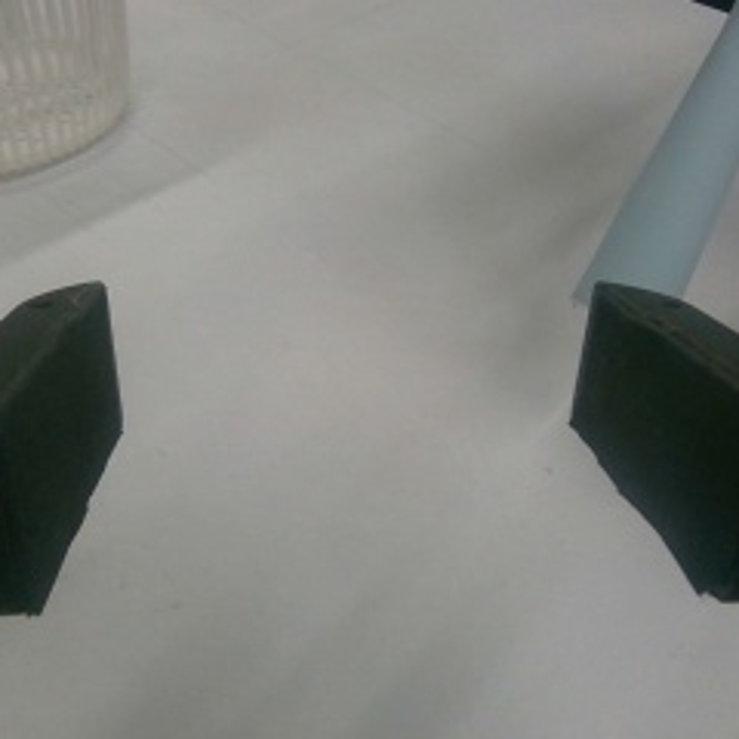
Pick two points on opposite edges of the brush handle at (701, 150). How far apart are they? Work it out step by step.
Real size ≈ 2.4 cm
Opposite edges: (665, 131), (738, 170)
Size in pixels = √((738 − 665)² + (170 − 131)²) = 83 px
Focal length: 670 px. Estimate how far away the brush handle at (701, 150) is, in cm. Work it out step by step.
Distance from the camera = focal length × real size ÷ size in pixels = 670 × 2.4 ÷ 83 = 19.4 cm
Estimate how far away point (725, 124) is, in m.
0.194
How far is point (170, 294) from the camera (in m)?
0.256
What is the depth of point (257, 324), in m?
0.250
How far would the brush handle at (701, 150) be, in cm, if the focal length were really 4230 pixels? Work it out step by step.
Distance from the camera = focal length × real size ÷ size in pixels = 4230 × 2.4 ÷ 83 = 122.3 cm
